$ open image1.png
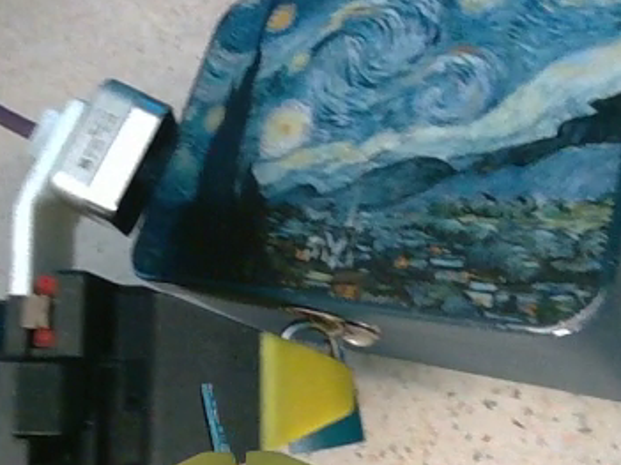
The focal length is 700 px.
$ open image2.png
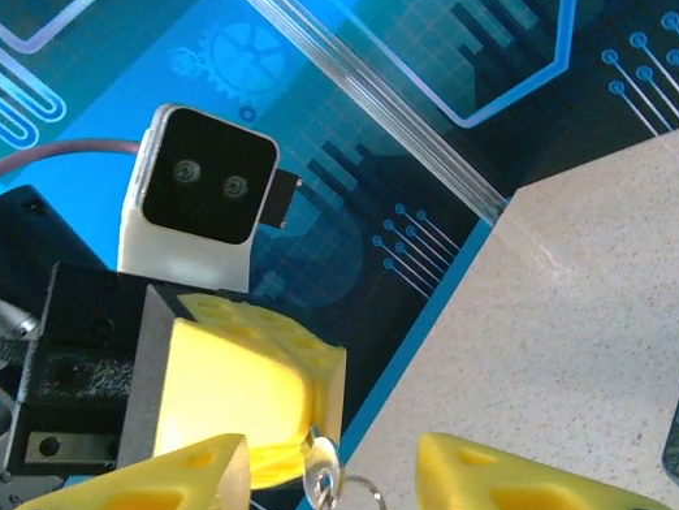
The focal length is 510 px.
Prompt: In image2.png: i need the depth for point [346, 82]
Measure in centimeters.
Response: 87.1 cm

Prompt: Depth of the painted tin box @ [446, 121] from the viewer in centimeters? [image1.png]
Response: 20.1 cm

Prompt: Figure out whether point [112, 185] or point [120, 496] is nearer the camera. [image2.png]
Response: point [120, 496]

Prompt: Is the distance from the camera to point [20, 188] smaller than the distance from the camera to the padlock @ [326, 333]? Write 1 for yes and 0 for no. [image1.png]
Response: 0

